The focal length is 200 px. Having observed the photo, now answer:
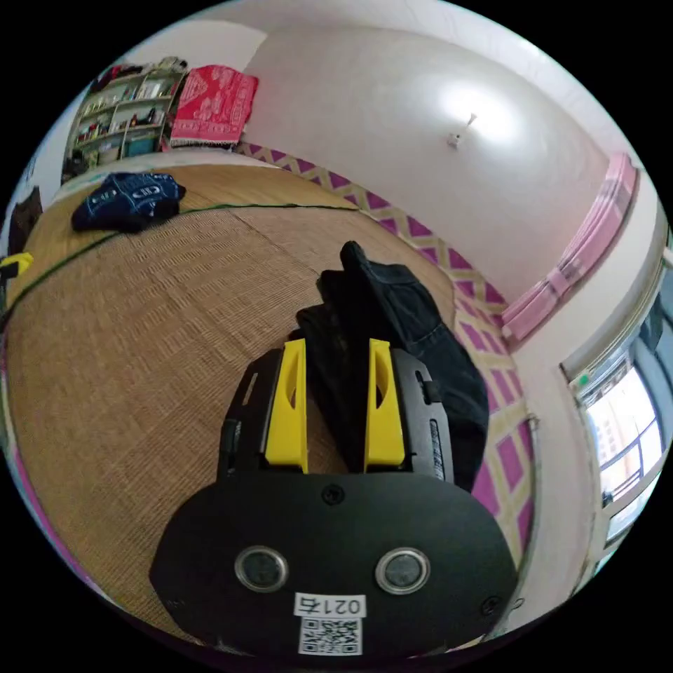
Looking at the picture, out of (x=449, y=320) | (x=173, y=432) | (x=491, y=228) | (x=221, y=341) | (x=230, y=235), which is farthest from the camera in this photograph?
(x=491, y=228)

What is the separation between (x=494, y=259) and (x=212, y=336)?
189.6 centimetres

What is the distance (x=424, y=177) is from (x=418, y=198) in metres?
0.198

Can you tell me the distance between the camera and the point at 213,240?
0.392 metres

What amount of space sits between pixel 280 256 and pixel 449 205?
1558 mm

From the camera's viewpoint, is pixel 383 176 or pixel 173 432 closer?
pixel 173 432

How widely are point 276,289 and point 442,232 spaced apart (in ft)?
5.275

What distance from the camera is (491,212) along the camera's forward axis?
1082 millimetres

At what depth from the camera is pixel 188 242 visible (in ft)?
1.148

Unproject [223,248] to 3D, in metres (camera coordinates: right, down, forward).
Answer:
(-0.268, -0.217, 0.389)

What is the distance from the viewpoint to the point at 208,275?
324 millimetres

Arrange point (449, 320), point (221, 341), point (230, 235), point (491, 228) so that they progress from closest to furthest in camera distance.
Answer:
point (221, 341)
point (230, 235)
point (449, 320)
point (491, 228)

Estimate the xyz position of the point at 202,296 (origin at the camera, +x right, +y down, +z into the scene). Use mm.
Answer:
(-234, -77, 293)

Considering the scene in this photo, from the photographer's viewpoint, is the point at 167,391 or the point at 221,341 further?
the point at 221,341

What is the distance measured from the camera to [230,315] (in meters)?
0.299

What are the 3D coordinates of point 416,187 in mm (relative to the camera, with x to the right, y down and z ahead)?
(642, -1271, 1274)

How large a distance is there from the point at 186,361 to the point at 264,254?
12.81 inches

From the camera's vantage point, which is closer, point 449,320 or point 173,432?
point 173,432

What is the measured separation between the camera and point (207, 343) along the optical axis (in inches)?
9.93

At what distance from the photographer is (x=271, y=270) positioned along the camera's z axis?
41.6 cm

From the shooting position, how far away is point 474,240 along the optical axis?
127.2cm

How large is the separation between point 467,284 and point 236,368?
1829mm

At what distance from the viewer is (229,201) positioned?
551 mm
